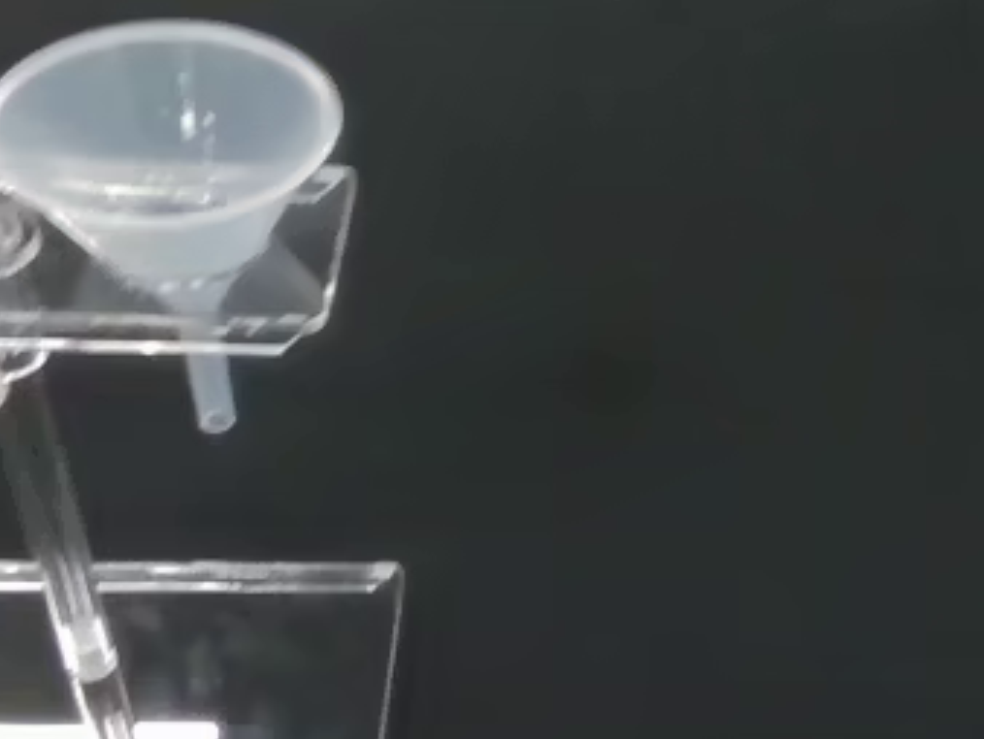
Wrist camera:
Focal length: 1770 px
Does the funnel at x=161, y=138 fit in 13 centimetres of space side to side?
Yep
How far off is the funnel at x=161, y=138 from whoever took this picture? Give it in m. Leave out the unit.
0.497
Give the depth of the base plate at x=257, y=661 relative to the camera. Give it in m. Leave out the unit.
0.622
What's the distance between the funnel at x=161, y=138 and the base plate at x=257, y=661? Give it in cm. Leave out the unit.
20.7
